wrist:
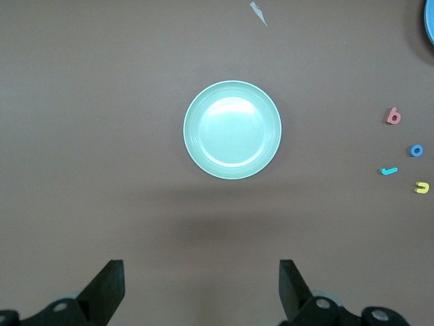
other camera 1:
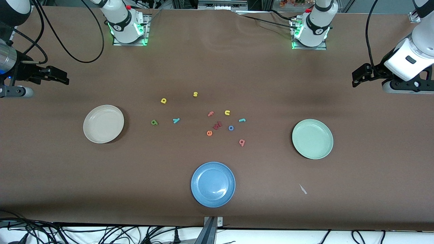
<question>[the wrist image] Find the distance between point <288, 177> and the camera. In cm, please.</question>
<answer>56.6 cm</answer>
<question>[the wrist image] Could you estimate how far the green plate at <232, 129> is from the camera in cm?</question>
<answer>55.0 cm</answer>
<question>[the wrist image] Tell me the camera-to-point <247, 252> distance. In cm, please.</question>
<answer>59.1 cm</answer>
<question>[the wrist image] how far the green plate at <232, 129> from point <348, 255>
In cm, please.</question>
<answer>38.5 cm</answer>
